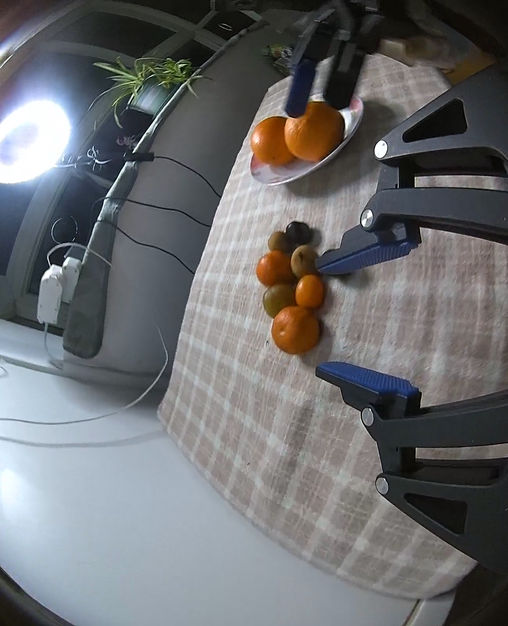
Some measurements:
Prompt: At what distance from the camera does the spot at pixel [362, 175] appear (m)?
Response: Looks like 0.189 m.

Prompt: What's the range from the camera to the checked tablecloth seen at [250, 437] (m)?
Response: Somewhere near 0.220 m.

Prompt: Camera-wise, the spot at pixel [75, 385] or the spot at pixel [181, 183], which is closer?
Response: It looks like the spot at pixel [75, 385] is nearer.

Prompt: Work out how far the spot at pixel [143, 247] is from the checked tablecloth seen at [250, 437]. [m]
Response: 0.422 m

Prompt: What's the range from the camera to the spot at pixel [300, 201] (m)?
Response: It's 0.249 m away.

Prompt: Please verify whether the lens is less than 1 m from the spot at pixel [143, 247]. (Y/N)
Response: Y

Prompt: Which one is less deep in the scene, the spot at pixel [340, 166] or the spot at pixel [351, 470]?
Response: The spot at pixel [351, 470], it seems.

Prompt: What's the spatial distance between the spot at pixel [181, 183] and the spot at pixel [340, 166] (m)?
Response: Looks like 0.399 m.

